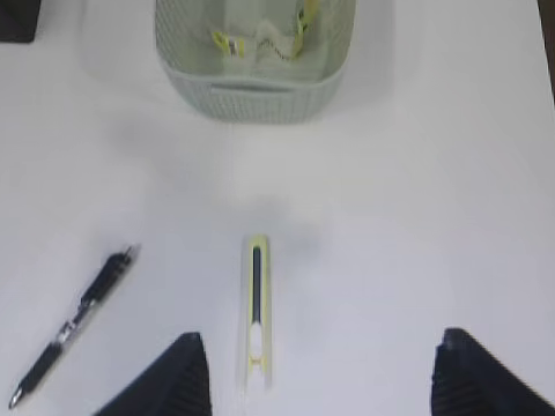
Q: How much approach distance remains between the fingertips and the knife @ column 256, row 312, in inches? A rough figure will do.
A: ~11 inches.
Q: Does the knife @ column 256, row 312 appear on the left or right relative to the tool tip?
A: Left.
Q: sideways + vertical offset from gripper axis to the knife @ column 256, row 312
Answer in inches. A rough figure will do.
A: Left by 2 inches / down by 7 inches.
